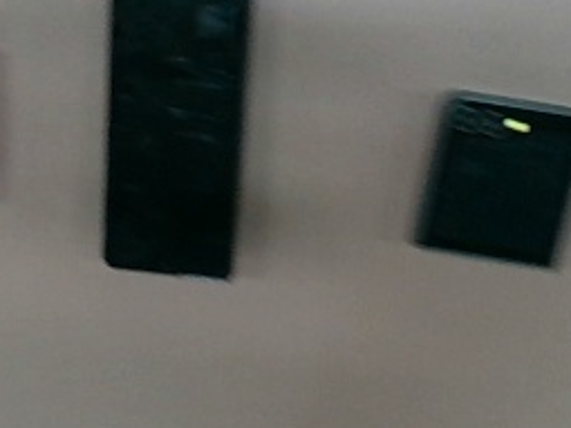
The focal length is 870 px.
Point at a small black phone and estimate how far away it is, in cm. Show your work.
Position in the image: (175, 32)
Edge pixels: (107, 121), (244, 132)
Apparent size = √((244 − 107)² + (132 − 121)²) = 137 px
Actual size ≈ 7.0 cm
Depth = focal length × actual size ÷ apparent size = 870 × 7.0 ÷ 137 = 44.5 cm
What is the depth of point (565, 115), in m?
0.416
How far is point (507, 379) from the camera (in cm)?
47.1
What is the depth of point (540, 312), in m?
0.458
